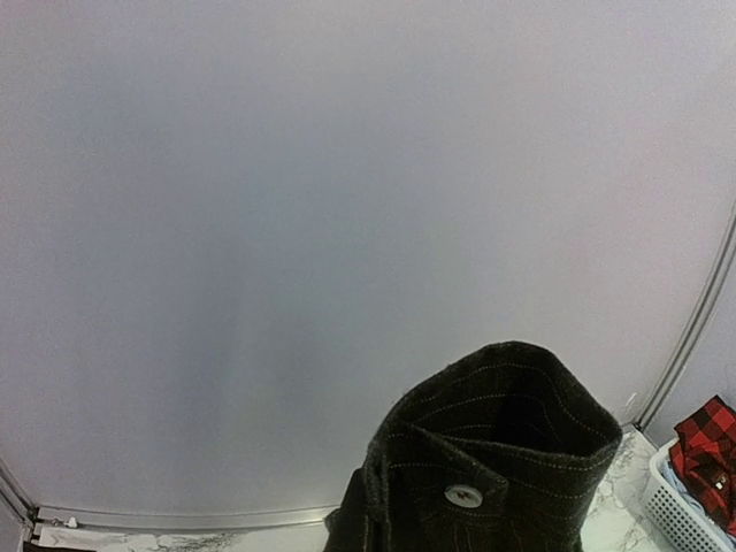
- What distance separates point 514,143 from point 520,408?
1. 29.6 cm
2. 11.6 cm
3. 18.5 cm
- 1
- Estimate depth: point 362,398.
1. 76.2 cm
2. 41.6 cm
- 2
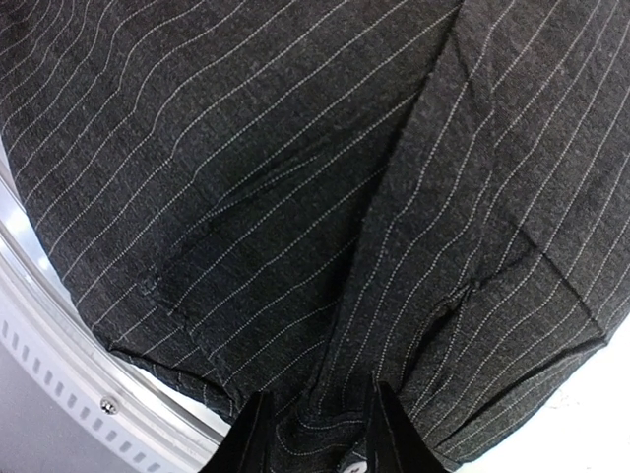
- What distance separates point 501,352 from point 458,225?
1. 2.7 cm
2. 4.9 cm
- 2
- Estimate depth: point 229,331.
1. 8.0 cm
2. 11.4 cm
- 2
